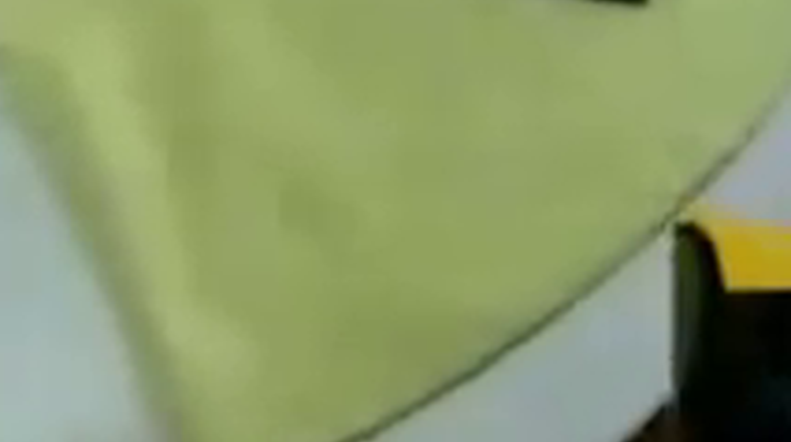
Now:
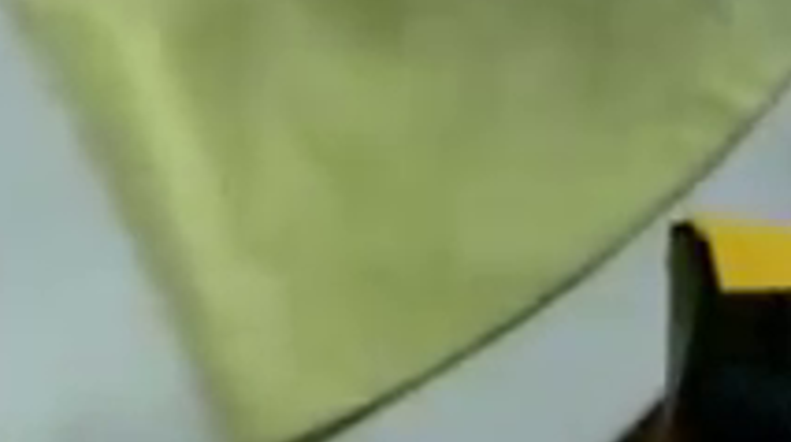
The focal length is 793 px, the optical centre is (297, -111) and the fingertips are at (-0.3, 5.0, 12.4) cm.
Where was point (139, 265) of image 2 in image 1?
[106, 310]
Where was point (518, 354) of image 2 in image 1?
[489, 394]
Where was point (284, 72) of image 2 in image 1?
[256, 113]
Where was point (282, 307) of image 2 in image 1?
[252, 351]
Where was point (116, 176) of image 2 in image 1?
[85, 222]
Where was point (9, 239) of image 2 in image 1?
out of view
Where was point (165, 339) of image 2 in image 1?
[132, 384]
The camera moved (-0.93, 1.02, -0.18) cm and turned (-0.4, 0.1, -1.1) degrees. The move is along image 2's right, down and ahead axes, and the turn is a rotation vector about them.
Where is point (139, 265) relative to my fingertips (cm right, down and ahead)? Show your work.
In image 1: (106, 310)
Lens distortion: too large to triangulate
Estimated depth ≈ 17.3 cm
Right of the camera ≈ -3.8 cm
Down from the camera ≈ 9.0 cm
Offset = (right, down, depth) − fingertips = (-3.8, 9.0, 17.3) − (-0.3, 5.0, 12.4) = (-3.5, 4.0, 4.9) cm
Between the fingers? no
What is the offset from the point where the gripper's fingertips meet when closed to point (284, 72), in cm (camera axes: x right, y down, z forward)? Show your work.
In image 1: (256, 113)
Lens distortion: small
With the camera's turn undone = (256, 113) rotated by (0.4, -0.1, 1.1) degrees = (250, 106)
Disparity in x = 250 − 284 = -34 px
Pixels from centre = 250 − 297 = -47 px
Depth = (focal length × move right − pixels from centre × move ahead) / disparity = (793 × (-0.93) − (-47) × (-0.18)) / (-34) = (-737.49 − 8.46) / (-34) = -745.95 / (-34) = 21.9 cm
Right of the camera = (x − centre x) × depth / focal length = (284 − 297) × 21.9 / 793 = -0.4 cm
Down from the camera = (y − centre y) × depth / focal length = (72 − (-111)) × 21.9 / 793 = 5.1 cm
Offset = (right, down, depth) − fingertips = (-0.4, 5.1, 21.9) − (-0.3, 5.0, 12.4) = (-0.1, 0.1, 9.5) cm
Between the fingers? no
